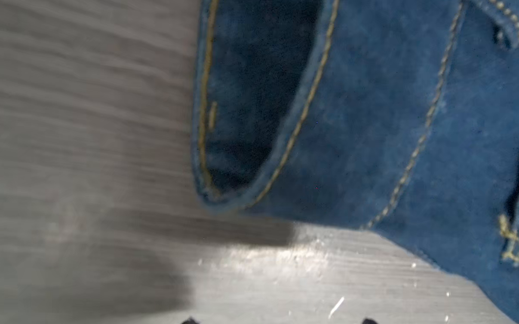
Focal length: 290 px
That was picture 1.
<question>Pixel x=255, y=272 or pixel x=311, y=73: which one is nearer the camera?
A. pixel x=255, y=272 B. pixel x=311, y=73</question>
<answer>B</answer>
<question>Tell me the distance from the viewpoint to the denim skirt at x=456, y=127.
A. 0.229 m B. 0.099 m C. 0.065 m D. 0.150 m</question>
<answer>B</answer>
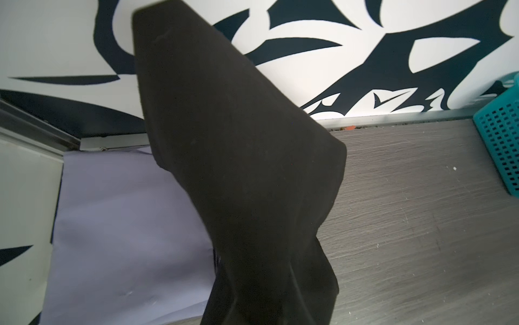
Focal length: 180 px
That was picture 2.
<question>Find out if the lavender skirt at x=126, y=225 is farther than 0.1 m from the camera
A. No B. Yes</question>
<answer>B</answer>
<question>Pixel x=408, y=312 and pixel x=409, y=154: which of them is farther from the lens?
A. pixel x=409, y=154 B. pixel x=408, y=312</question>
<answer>A</answer>
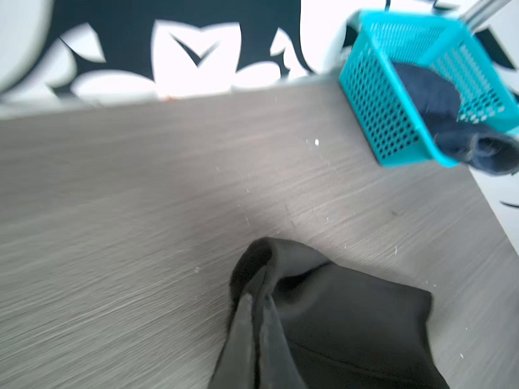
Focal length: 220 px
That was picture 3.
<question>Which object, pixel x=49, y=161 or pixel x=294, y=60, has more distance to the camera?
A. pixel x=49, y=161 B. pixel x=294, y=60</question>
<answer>B</answer>
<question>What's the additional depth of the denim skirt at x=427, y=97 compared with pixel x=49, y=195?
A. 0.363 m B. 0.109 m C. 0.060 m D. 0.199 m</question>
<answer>D</answer>
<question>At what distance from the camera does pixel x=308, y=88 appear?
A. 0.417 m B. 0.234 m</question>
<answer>A</answer>
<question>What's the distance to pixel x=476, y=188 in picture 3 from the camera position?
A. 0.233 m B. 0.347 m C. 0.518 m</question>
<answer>C</answer>
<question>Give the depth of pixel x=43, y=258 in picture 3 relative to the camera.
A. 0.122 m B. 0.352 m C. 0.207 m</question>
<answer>C</answer>
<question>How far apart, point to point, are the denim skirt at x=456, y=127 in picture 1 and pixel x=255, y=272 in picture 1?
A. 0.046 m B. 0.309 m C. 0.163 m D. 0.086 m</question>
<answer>D</answer>
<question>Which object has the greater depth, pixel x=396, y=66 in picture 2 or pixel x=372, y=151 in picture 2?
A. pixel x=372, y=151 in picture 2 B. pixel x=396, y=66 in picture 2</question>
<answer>A</answer>
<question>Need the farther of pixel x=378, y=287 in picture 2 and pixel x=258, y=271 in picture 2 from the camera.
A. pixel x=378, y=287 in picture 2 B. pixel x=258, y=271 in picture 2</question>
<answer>A</answer>
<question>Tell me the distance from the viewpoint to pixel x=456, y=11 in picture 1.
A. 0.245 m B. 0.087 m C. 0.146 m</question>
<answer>B</answer>
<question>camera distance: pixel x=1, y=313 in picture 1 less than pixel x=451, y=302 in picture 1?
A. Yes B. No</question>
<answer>A</answer>
